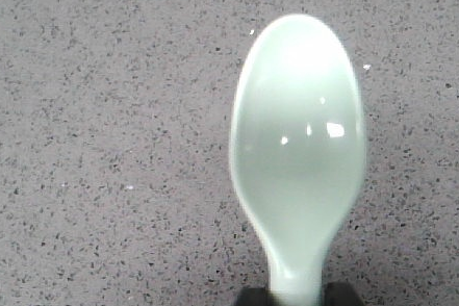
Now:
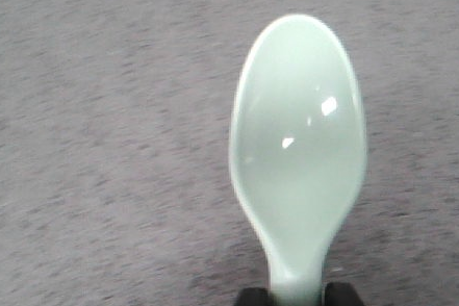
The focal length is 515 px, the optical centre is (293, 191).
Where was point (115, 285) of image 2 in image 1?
[420, 210]
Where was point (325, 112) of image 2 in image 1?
moved
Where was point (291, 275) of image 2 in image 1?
moved
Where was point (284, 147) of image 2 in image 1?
moved
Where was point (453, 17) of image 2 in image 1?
out of view
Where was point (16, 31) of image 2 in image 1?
out of view
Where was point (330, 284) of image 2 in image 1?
on the gripper
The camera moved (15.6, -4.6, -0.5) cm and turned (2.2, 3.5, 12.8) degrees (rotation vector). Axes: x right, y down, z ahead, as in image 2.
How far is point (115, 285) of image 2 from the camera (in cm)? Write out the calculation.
Match in image 1: (420, 210)
Lens distortion: small
Corrected for the turn = (420, 210) rotated by (-2.2, -3.5, -12.8) degrees = (391, 204)
Parallax in x = 391 − 115 = 276 px
Pixels from centre = 391 − 293 = 98 px
Depth = (focal length × move right − pixels from centre × move ahead) / parallax = (515 × 15.6 − 98 × (-0.5)) / 276 = (8034 − (-49)) / 276 = 8083 / 276 = 29.3 cm
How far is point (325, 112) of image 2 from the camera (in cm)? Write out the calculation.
Match in image 1: it moved, so can't triangulate
Depth ≈ 13.5 cm
